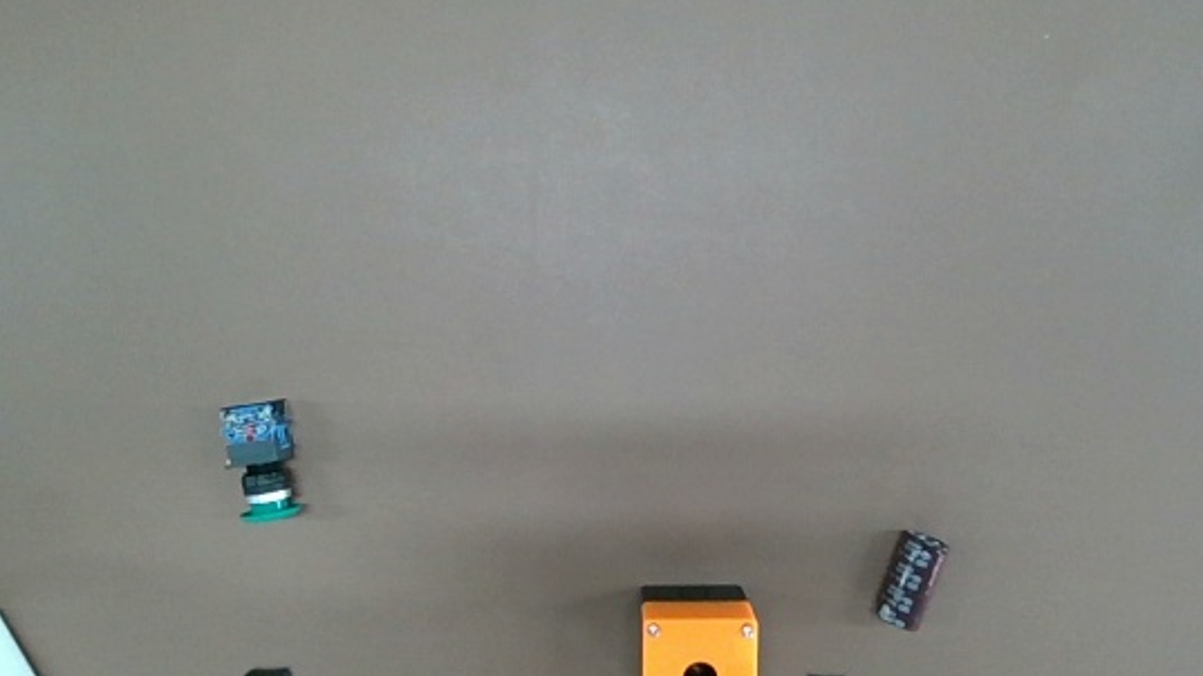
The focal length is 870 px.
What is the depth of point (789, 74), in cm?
56.0
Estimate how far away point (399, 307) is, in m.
0.580
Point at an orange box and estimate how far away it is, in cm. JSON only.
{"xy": [695, 630], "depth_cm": 54.5}
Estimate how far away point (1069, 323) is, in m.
0.578
